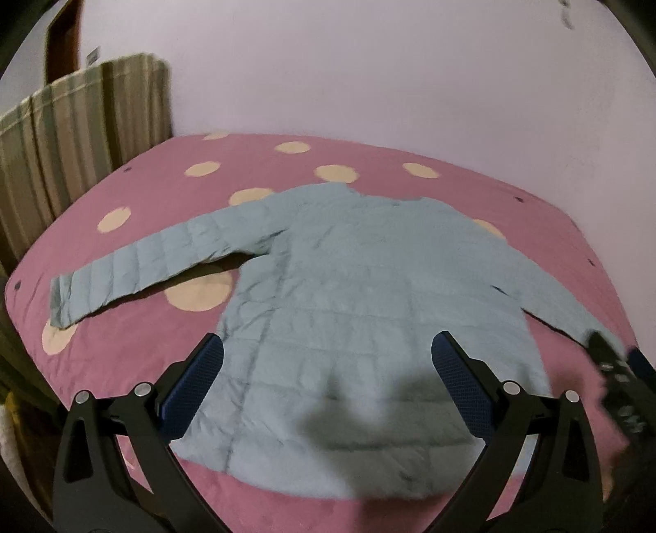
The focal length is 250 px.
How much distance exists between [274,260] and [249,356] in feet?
0.48

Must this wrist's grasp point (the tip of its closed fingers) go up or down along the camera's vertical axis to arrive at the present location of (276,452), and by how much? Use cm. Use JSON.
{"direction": "down", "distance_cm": 12.2}

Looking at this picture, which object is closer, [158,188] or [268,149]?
[158,188]

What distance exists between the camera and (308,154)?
692 millimetres

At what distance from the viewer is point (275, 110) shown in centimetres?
79.0

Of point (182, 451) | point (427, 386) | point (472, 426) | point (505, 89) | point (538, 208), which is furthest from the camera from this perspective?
point (538, 208)

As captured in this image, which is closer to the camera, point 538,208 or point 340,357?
point 340,357

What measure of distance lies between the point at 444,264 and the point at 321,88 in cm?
72.4

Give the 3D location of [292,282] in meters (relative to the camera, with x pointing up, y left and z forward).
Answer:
(-0.017, 0.044, 0.321)

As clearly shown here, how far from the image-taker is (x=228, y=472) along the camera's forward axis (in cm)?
15.6

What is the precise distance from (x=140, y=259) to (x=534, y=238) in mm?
875

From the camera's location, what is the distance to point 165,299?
1.006 ft

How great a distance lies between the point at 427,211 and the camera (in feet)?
1.55

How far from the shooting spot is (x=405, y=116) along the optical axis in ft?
2.31

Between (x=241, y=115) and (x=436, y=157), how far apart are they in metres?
0.75

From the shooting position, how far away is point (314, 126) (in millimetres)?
807

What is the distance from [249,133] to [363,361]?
3.072 ft

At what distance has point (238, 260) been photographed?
37.0cm

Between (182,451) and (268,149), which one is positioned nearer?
(182,451)

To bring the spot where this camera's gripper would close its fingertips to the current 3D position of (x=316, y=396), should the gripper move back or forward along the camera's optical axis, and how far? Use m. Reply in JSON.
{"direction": "forward", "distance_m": 0.086}

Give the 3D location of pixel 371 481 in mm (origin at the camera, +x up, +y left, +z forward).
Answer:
(-180, -37, 155)

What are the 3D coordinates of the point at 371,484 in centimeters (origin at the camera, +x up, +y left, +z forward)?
(-18.2, -3.7, 15.3)

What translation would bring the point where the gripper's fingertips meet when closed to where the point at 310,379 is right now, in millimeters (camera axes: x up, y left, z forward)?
(-72, 16, 99)

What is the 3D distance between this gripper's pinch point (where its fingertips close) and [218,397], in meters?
0.15

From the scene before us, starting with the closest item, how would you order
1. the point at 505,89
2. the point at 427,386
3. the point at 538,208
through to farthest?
the point at 427,386 → the point at 505,89 → the point at 538,208

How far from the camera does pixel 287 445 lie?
0.585ft

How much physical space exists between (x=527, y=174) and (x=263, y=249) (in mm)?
954
